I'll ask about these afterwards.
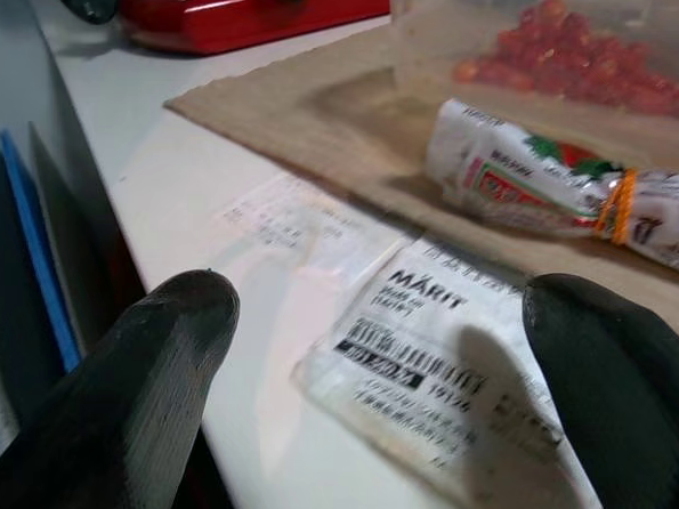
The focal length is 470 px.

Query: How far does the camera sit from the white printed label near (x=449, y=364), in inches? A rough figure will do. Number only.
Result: 5
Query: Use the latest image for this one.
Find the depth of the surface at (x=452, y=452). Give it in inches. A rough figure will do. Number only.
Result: 4
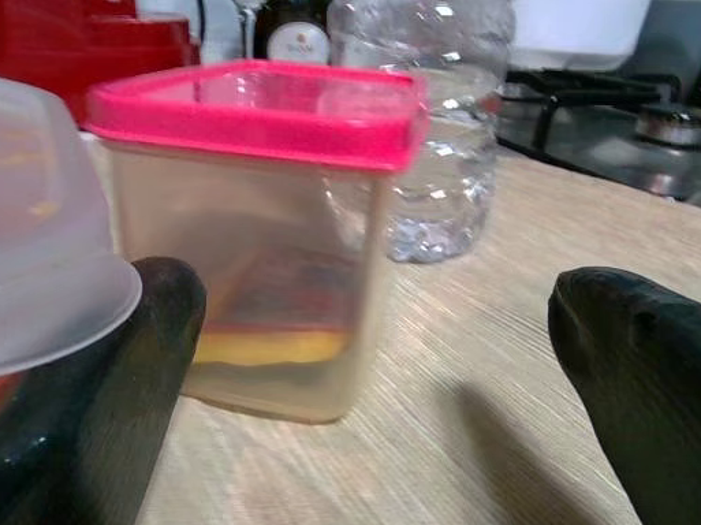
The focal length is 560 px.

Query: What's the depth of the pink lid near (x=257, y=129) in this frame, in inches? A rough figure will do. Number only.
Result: 4
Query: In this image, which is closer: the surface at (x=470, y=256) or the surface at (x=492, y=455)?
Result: surface at (x=492, y=455)
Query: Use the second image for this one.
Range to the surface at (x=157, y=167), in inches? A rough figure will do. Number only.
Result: 4
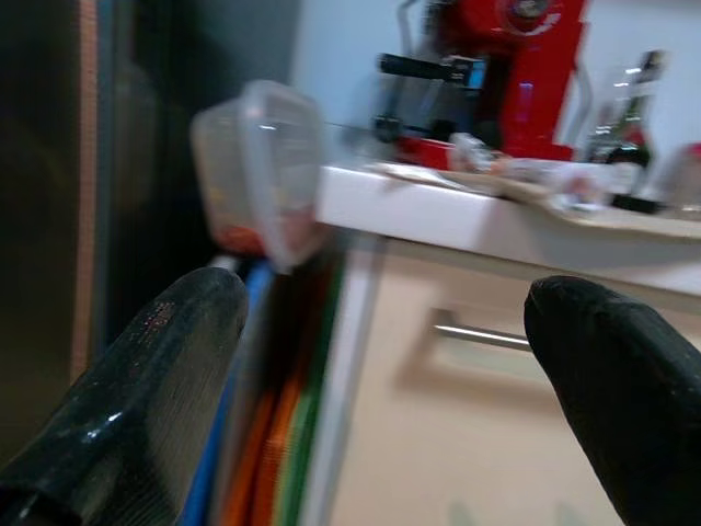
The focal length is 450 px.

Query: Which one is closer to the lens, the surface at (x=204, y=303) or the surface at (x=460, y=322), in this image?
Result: surface at (x=204, y=303)
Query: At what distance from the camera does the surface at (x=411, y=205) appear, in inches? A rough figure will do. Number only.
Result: 12
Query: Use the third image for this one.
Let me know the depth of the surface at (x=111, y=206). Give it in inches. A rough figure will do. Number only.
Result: 12
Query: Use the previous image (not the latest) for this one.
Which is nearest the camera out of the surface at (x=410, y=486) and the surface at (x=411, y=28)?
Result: surface at (x=410, y=486)
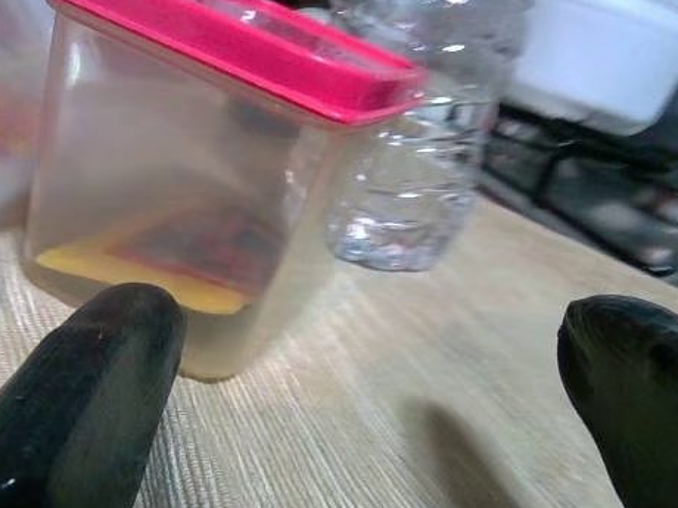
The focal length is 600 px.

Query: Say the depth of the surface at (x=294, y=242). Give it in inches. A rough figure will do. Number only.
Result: 5
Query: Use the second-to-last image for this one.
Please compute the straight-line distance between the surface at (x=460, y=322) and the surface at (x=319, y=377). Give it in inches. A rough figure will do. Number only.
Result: 5
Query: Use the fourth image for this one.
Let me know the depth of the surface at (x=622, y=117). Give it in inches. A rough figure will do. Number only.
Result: 19
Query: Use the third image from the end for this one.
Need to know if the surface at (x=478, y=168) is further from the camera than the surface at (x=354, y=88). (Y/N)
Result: Y
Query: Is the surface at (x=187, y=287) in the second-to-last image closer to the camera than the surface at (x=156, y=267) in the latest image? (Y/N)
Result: Y
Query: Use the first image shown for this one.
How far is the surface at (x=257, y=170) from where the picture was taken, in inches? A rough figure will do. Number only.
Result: 9
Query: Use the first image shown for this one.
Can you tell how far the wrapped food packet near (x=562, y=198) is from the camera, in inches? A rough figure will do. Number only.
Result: 5
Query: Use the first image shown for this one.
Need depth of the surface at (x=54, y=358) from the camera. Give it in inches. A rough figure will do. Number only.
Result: 10
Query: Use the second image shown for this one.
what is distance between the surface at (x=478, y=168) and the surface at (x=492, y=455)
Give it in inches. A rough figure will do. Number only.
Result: 4
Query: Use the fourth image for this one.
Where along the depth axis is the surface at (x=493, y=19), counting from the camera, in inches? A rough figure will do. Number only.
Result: 7
